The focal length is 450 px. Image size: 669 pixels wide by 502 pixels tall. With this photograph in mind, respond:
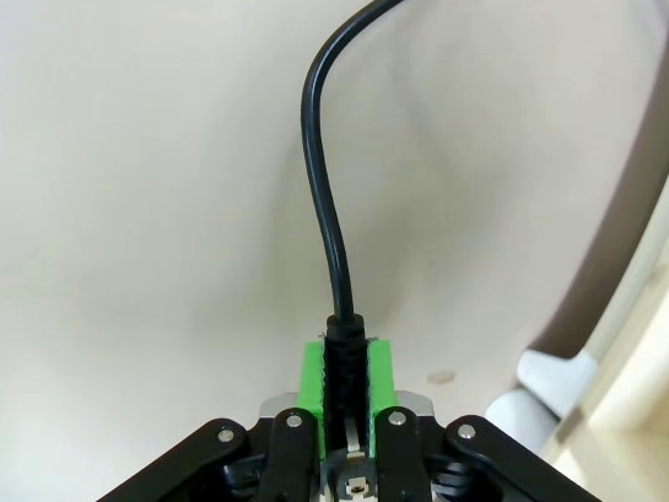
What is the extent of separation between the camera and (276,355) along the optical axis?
0.219m

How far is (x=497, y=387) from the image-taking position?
0.767ft

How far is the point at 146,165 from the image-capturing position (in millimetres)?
182

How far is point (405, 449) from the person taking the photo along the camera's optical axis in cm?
9.0

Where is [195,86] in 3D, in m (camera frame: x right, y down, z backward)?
(-0.058, -0.069, -0.172)

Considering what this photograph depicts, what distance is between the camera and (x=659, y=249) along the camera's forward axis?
153mm

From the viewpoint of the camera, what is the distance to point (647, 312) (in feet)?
0.502

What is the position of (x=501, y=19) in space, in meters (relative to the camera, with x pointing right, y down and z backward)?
(0.072, -0.100, -0.165)

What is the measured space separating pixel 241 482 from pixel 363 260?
0.124m

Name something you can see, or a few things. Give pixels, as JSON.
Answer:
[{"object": "cable", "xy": [323, 166]}]

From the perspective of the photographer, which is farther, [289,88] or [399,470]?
[289,88]

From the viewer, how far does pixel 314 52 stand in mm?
169

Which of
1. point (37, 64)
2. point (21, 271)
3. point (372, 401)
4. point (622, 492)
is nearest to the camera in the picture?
point (372, 401)

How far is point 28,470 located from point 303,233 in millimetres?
289

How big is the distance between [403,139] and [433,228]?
0.043 m

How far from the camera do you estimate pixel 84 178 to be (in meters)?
0.183

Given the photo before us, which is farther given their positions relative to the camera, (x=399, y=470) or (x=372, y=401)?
(x=372, y=401)

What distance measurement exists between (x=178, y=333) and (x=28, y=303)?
9.1cm
